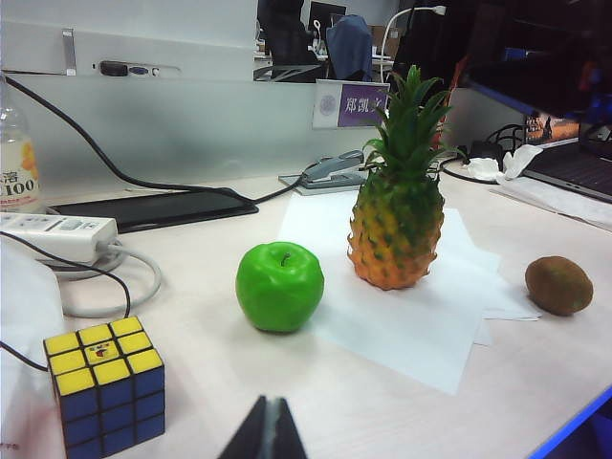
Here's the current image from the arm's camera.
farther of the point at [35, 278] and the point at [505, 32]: The point at [505, 32]
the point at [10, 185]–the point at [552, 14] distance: 145.9 cm
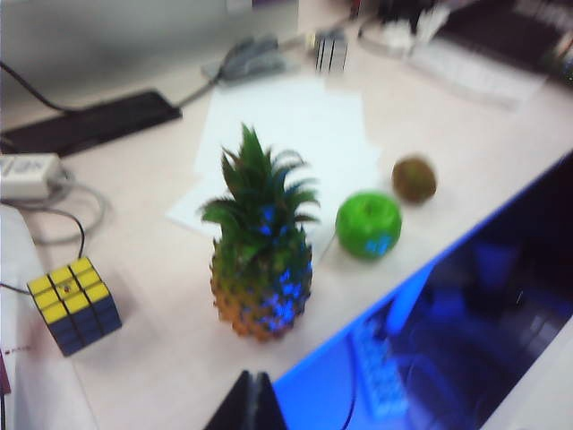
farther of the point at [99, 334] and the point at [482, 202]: The point at [482, 202]
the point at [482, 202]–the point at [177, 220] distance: 43.1 cm
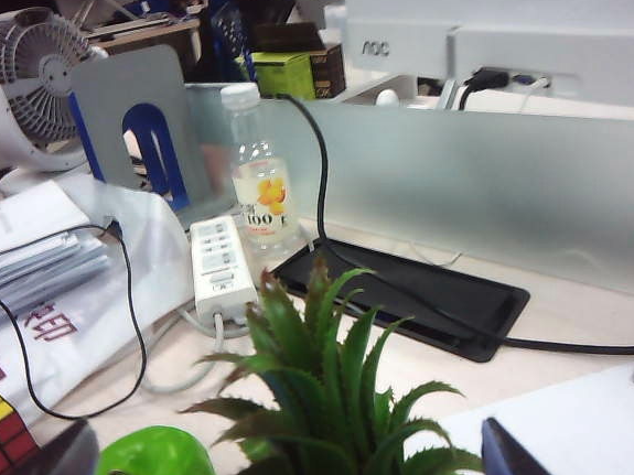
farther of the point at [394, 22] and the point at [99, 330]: The point at [394, 22]
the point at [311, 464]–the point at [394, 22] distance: 69.7 cm
